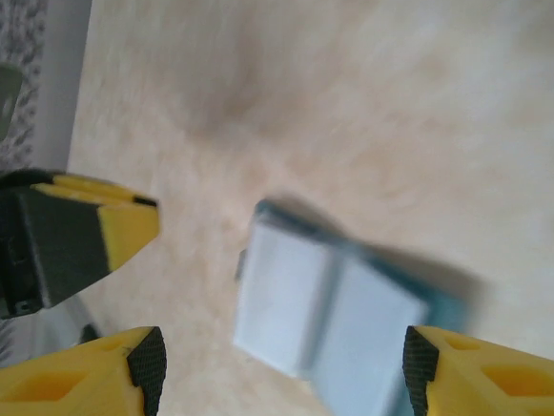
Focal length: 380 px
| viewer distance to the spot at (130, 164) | 42.7 cm. |
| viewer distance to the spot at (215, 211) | 32.5 cm. |
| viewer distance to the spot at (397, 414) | 20.2 cm. |
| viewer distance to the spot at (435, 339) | 8.0 cm. |
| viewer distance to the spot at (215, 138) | 32.0 cm. |
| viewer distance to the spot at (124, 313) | 45.3 cm. |
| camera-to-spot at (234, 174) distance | 30.5 cm. |
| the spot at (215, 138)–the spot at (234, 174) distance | 3.9 cm. |
